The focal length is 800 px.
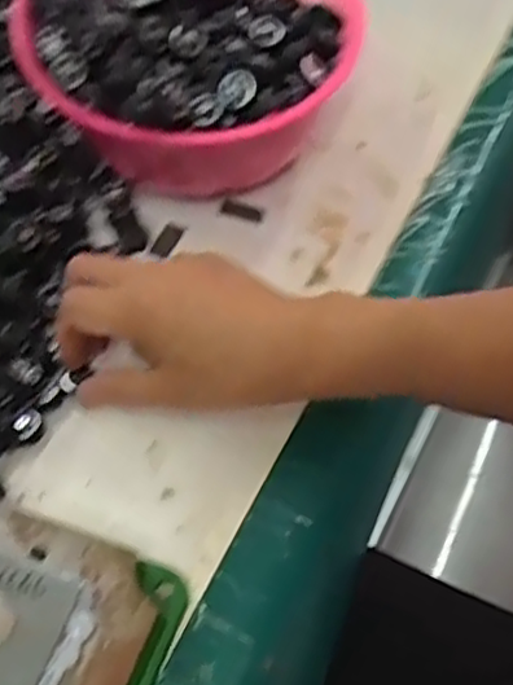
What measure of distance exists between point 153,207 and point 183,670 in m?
0.289

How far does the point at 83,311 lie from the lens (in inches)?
16.09

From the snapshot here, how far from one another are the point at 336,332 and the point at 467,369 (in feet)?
0.221

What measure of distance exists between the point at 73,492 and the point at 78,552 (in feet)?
0.199

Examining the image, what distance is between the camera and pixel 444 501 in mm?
1244

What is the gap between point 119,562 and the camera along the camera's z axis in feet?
1.188

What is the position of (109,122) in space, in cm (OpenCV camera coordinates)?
(-7.6, -10.9, 46.0)

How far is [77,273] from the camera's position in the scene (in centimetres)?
43.0

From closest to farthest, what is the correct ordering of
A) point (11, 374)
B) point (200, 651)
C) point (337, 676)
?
point (200, 651) < point (11, 374) < point (337, 676)

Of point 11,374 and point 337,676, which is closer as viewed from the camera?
point 11,374

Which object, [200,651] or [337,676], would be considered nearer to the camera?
[200,651]

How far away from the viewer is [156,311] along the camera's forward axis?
1.285 ft

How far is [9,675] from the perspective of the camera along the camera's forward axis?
32.2 cm

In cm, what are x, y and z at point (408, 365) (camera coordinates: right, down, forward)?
(7.3, 1.3, 38.9)

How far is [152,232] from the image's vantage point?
1.729 ft

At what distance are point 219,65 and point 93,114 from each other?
0.072 m

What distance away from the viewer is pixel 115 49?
47.8cm

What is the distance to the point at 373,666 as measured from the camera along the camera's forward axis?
0.571 m

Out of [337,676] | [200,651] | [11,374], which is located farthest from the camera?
[337,676]

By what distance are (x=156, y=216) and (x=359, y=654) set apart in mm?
340

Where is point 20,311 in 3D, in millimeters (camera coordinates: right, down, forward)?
(-128, -13, 452)

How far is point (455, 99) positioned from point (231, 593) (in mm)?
1116
